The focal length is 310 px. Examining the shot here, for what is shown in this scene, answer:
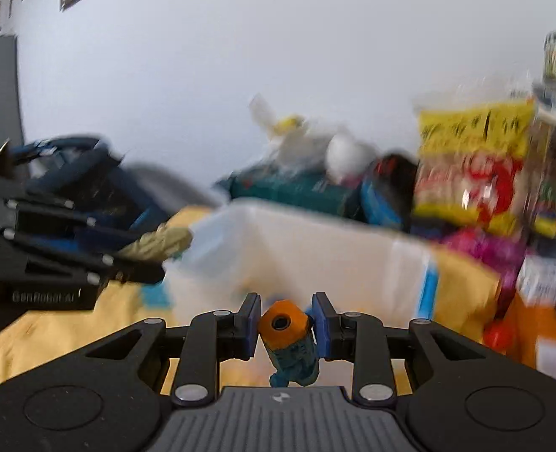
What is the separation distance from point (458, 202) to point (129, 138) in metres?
1.114

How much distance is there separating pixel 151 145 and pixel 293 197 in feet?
2.249

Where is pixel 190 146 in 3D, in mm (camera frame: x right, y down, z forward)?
(-284, -257, 973)

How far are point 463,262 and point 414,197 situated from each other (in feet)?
0.619

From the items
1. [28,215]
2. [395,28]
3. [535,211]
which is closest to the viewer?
[28,215]

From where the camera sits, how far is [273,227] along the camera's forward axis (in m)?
0.422

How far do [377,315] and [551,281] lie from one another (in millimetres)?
236

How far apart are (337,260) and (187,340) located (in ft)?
1.061

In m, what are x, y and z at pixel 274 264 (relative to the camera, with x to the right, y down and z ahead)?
(-0.005, 0.054, 0.444)

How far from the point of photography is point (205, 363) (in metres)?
0.069

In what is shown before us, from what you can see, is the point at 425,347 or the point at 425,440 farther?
the point at 425,347

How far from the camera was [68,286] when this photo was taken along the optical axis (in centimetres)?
12.2

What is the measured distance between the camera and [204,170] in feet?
3.232

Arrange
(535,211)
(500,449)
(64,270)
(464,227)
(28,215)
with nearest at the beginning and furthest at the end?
(500,449) → (64,270) → (28,215) → (535,211) → (464,227)

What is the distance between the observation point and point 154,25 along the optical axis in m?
0.840

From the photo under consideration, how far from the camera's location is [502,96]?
442 millimetres

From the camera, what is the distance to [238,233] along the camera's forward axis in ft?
1.425

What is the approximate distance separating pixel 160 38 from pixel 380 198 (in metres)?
0.862

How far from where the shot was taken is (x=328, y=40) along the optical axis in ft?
2.092

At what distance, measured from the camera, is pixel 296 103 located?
2.450ft

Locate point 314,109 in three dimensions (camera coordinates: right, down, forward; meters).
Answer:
(0.088, -0.284, 0.731)

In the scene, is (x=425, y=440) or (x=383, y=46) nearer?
(x=425, y=440)

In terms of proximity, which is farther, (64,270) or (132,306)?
(132,306)
